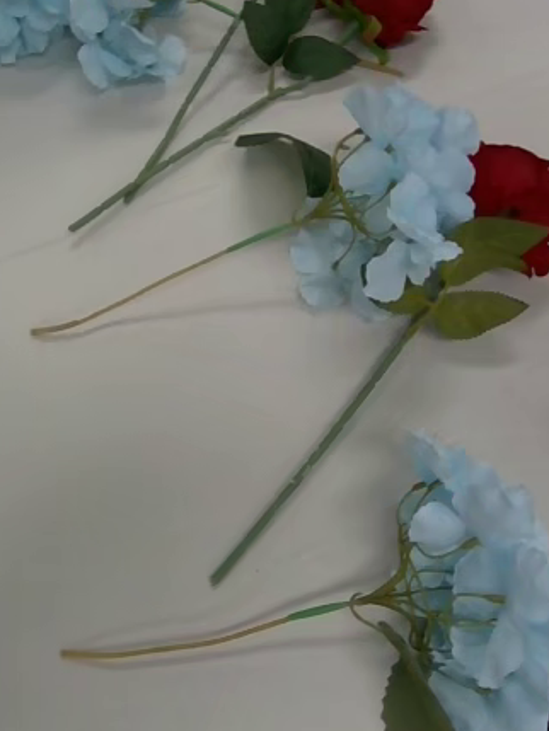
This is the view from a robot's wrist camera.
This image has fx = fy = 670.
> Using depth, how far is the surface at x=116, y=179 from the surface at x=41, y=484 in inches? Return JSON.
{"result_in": 9.4}
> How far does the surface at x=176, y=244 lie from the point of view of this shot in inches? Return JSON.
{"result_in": 19.3}
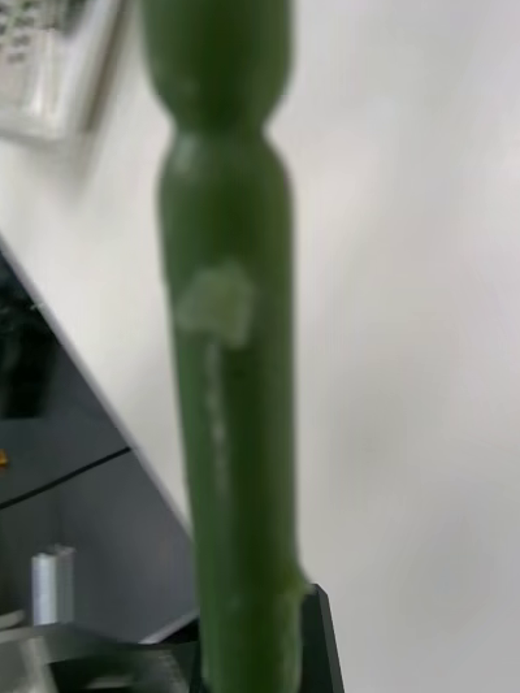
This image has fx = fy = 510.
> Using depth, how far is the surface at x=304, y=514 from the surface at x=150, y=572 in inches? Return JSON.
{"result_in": 67.2}
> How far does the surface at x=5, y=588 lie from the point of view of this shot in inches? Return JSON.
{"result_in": 111.8}
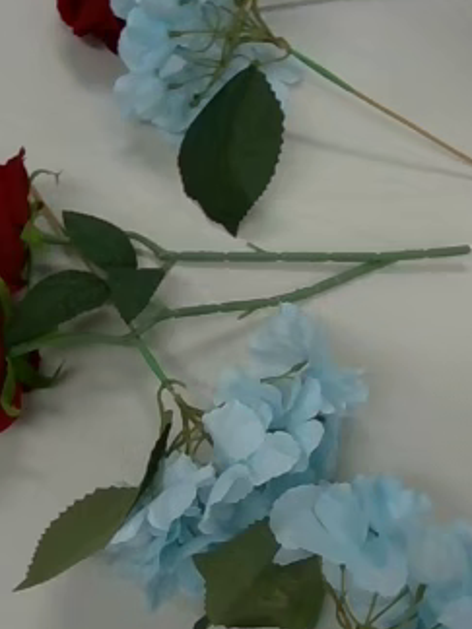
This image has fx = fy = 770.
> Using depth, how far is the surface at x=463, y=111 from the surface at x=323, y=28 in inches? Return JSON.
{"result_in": 4.9}
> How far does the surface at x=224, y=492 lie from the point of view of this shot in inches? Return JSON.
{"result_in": 12.9}
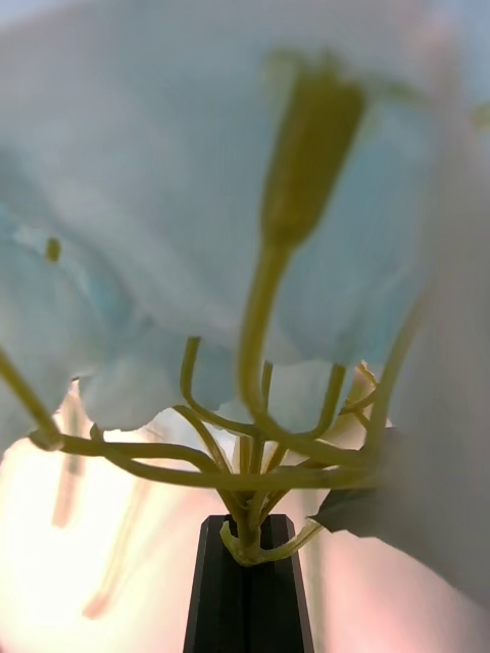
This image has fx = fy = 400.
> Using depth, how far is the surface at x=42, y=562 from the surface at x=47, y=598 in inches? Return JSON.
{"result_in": 1.3}
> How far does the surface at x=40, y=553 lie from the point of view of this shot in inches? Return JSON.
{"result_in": 15.5}
